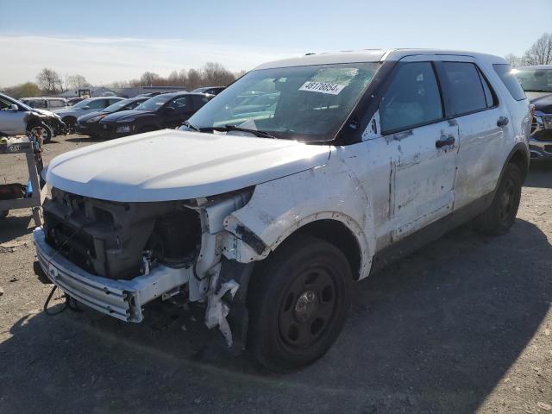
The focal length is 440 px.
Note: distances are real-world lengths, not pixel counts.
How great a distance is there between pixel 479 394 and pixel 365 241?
1083 millimetres

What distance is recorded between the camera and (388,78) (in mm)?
3043

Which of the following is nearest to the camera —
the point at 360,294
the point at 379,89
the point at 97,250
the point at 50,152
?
the point at 97,250

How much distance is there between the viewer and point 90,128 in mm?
15797

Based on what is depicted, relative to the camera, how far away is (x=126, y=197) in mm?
2133

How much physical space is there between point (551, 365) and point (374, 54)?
7.90 ft

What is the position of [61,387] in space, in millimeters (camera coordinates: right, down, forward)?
(-1278, 1077, 2600)

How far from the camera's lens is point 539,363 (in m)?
2.74

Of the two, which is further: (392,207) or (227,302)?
(392,207)

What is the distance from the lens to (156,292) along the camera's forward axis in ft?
7.24

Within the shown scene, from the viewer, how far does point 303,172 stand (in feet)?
7.95

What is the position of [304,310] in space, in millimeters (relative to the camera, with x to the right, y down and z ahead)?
(167, 619, 2598)

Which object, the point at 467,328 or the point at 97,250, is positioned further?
the point at 467,328

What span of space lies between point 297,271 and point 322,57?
6.27ft

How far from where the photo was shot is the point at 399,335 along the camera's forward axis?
10.0ft

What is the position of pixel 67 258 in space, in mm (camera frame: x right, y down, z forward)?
(-1271, 313, 2660)

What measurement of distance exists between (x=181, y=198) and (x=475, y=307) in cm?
255

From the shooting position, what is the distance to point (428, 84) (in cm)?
348

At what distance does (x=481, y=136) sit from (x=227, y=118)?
2231 mm

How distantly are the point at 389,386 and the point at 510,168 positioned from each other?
3.12m

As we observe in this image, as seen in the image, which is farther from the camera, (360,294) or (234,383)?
(360,294)

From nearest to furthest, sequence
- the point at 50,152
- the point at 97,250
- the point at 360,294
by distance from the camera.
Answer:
the point at 97,250, the point at 360,294, the point at 50,152

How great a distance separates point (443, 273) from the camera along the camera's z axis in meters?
4.02
